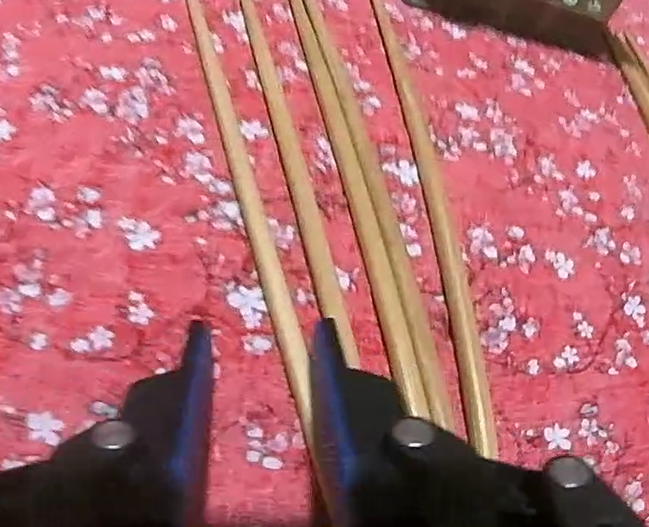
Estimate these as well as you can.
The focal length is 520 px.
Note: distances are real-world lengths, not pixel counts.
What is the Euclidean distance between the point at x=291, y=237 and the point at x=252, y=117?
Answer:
The distance is about 50 mm.
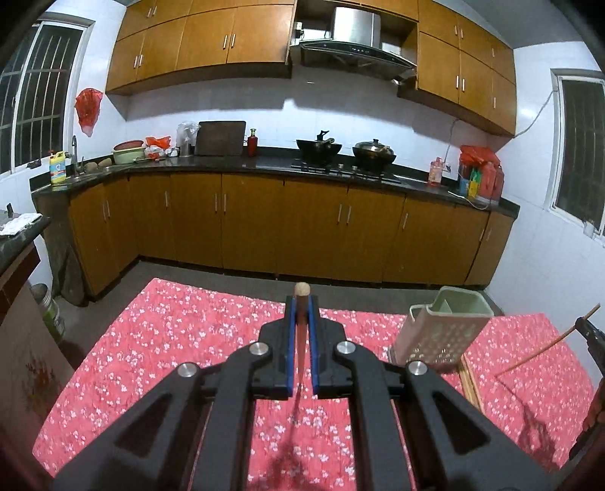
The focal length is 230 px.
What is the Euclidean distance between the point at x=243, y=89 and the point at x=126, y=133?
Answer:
The distance is about 1258 mm.
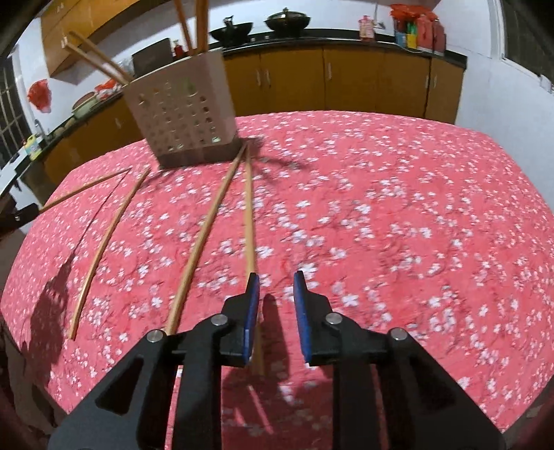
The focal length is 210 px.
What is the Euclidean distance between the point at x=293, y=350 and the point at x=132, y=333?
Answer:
The distance is about 125 mm.
